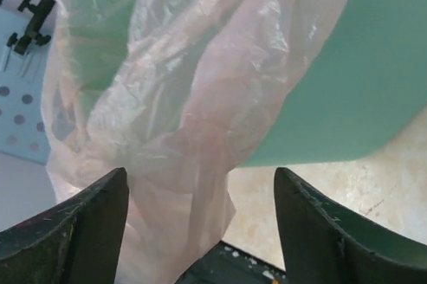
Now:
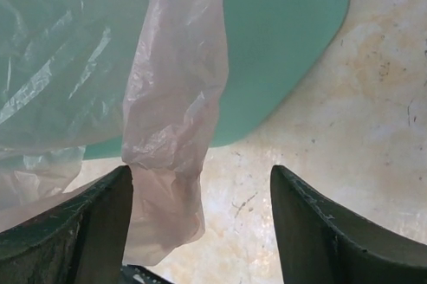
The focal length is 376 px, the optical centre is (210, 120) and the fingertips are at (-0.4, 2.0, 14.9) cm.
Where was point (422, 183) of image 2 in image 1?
out of view
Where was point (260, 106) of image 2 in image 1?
[384, 129]
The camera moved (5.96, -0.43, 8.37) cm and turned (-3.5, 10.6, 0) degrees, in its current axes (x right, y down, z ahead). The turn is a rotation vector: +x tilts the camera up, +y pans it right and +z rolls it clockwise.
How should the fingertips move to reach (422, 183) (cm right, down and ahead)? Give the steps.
In image 1: out of view, so can't triangulate
Depth ≈ 22.8 cm
Right of the camera ≈ 13.0 cm
Down from the camera ≈ 3.9 cm
From the fingertips = (right, down, depth) - fingertips = (13.0, 3.9, 22.8) - (-0.4, 2.0, 14.9) = (13.4, 1.9, 7.9) cm
Between the fingers? no
